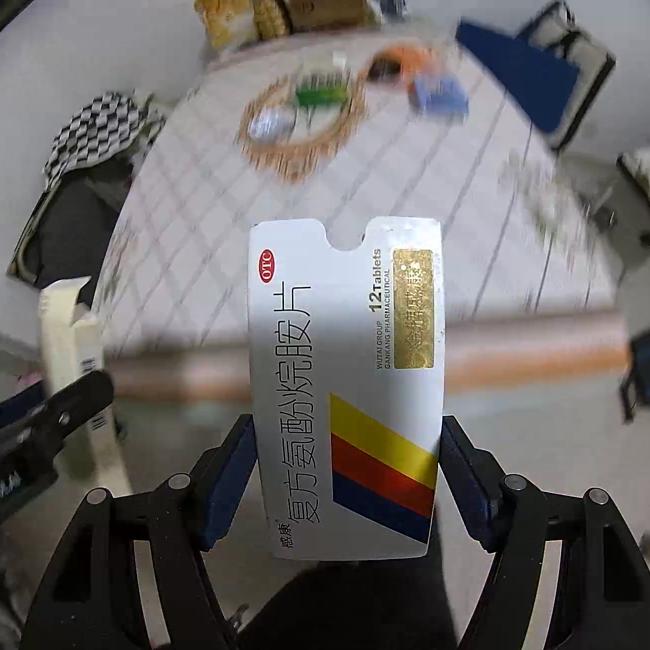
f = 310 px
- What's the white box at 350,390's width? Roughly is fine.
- That'd be about 7 cm.
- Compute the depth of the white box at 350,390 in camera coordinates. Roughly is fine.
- 11 cm or so.
